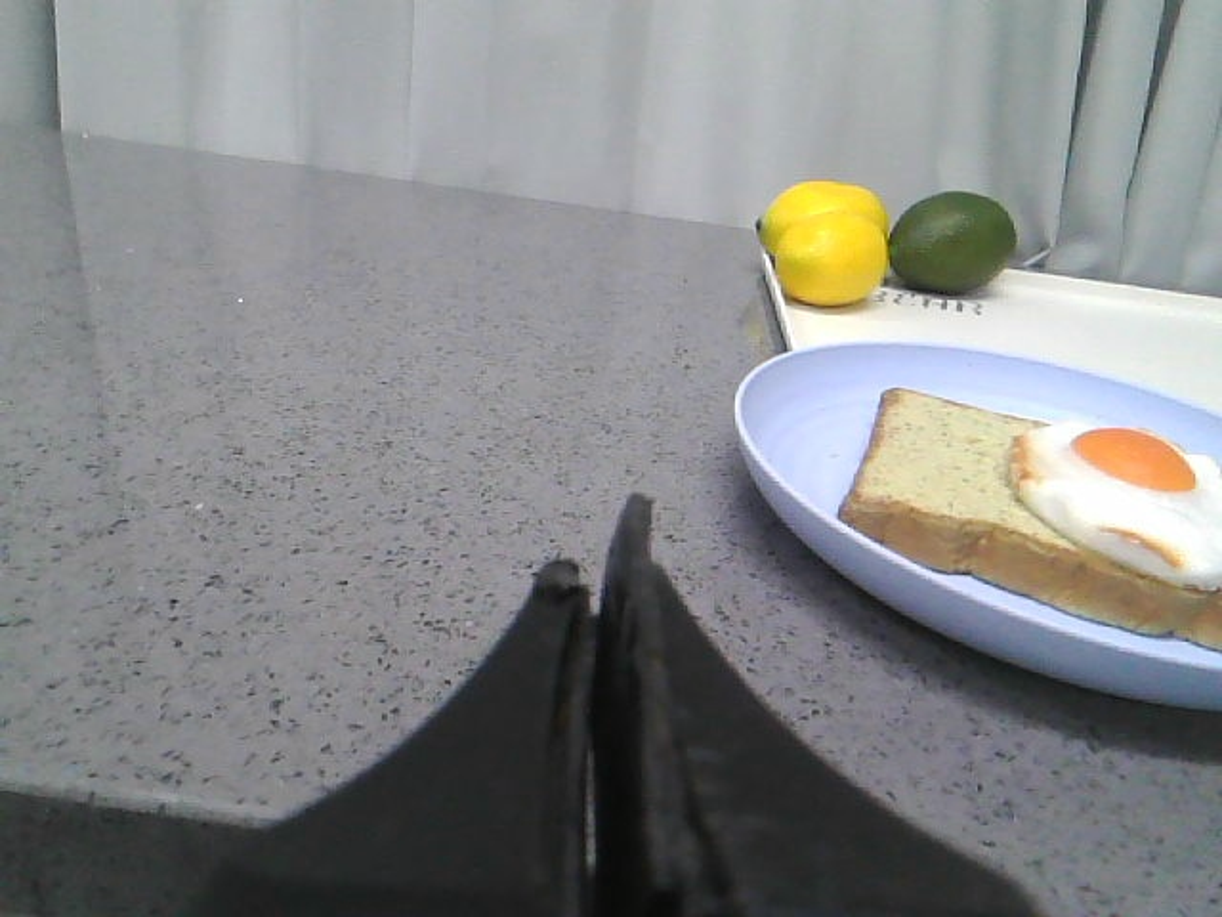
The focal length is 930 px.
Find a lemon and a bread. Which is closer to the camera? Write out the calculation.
Lemon: at (833, 253), depth ≈ 54.3 cm
Bread: at (930, 495), depth ≈ 30.0 cm
Compare the depths: 30.0 < 54.3
Closer to the camera: bread
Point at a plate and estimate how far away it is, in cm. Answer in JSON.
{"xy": [808, 402], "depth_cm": 38.6}
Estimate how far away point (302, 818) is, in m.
0.062
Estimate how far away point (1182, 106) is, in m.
0.707
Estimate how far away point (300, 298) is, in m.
0.478
